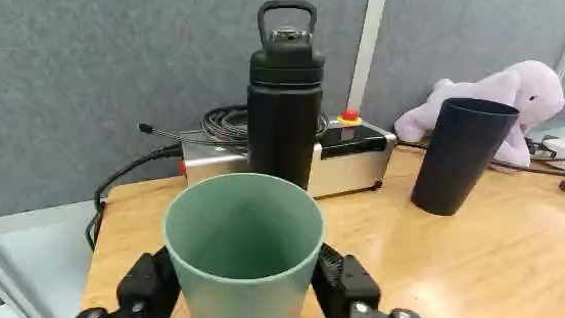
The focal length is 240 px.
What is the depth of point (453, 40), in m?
0.595
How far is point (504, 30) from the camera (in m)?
0.626
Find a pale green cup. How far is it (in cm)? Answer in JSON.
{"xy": [244, 288], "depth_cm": 9.9}
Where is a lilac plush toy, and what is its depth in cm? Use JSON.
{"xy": [484, 92], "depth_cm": 46.8}
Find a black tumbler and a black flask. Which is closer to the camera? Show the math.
Black tumbler: pixel (464, 155), depth: about 33.6 cm
Black flask: pixel (282, 129), depth: about 23.3 cm
Compare the depths: 23.3 < 33.6
Closer to the camera: black flask
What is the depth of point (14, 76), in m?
0.379
